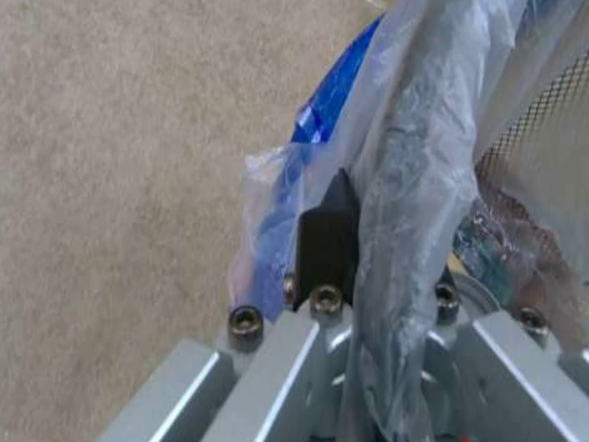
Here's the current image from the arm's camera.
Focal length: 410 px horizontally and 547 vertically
Q: Tell me if the surface at column 261, row 29 is beyond 100 cm from the camera. Return JSON.
A: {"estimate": false}
Q: Compare the surface at column 268, row 134 with the surface at column 190, row 288: which one is closer to the camera? Return JSON.
A: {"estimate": "surface at column 190, row 288"}
Q: How far off is the surface at column 263, row 123 from whoever took this picture? Give it in centimeters. A rough figure will do. Return JSON.
A: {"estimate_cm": 53}
Q: dist the surface at column 263, row 123 to the surface at column 190, row 288? Give it in centimeters. A rough figure will do. Return JSON.
A: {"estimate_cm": 19}
Q: Report the depth value at the surface at column 147, row 167. Give it in centimeters. A rough figure will do. Return JSON.
A: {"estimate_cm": 48}
Q: distance camera the surface at column 185, row 106
Give it in centimeters. A rough figure will do. Return JSON.
A: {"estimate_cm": 52}
